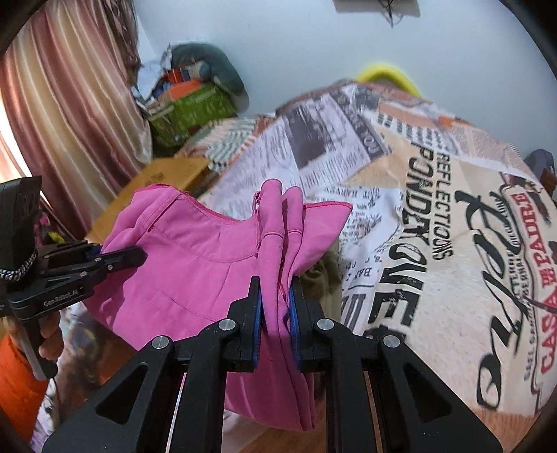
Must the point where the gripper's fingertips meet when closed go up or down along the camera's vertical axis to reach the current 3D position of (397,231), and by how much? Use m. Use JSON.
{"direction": "up", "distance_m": 0.037}

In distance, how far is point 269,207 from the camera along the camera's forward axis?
14.8cm

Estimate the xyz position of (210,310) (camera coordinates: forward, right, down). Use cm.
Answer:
(15.3, -4.8, 6.1)

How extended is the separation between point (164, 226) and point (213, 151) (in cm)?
54.1

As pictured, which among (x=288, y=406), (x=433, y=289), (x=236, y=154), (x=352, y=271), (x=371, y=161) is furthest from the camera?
(x=236, y=154)

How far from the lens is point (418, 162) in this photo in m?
0.255

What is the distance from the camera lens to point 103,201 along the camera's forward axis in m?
1.126

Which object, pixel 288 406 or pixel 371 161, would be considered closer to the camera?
pixel 288 406

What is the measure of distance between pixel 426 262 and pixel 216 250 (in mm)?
189

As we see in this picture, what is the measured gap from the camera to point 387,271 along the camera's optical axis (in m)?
0.166

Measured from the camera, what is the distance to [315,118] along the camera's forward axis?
355 mm

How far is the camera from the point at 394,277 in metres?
0.155

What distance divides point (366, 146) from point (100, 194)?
154.4 cm

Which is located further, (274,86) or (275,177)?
(274,86)

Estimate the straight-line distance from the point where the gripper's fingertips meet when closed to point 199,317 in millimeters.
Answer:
69

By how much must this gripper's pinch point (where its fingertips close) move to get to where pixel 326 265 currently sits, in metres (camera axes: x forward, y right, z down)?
(0.080, 0.053, -0.003)

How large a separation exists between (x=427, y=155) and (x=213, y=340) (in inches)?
14.09

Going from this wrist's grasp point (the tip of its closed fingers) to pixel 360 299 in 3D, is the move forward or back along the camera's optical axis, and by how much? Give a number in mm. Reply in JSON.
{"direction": "forward", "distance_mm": 39}

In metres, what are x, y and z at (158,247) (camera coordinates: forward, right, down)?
(0.201, -0.117, 0.017)

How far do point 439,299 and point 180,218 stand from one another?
0.823 feet

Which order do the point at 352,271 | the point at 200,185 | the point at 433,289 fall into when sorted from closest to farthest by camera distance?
the point at 433,289 < the point at 352,271 < the point at 200,185

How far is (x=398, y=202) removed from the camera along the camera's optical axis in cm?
23.5

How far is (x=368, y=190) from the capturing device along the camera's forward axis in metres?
0.269

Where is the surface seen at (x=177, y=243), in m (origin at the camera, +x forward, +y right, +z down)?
(0.205, -0.097, 0.013)

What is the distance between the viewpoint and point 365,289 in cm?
17.2

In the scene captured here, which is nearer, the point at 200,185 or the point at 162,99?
the point at 200,185
